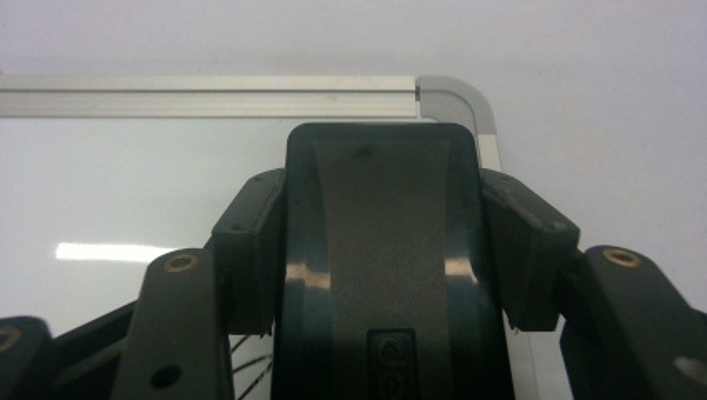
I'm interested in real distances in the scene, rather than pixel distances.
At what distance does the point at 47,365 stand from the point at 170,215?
7.0 centimetres

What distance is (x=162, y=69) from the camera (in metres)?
0.15

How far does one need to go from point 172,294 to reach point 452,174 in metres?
0.07

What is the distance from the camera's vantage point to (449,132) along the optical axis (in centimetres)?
9.3

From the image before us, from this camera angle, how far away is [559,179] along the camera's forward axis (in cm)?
13.3

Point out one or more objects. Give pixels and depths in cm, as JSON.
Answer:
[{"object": "eraser", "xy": [382, 250], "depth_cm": 7.7}]

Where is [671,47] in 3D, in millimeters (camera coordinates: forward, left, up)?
(158, -140, 67)

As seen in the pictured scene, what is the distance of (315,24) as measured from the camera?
0.16 metres

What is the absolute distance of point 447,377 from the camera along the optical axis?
6.7cm

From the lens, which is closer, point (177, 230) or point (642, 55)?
point (177, 230)

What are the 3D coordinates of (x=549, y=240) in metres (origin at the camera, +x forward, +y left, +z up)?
(0.069, -0.038, -0.008)

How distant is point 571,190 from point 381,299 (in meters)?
0.10

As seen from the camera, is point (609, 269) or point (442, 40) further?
point (442, 40)

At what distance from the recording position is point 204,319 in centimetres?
5.5

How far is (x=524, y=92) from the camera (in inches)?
5.82

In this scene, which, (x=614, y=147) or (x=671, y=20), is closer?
(x=614, y=147)

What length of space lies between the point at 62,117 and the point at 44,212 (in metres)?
0.04

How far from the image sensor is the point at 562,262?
70 mm
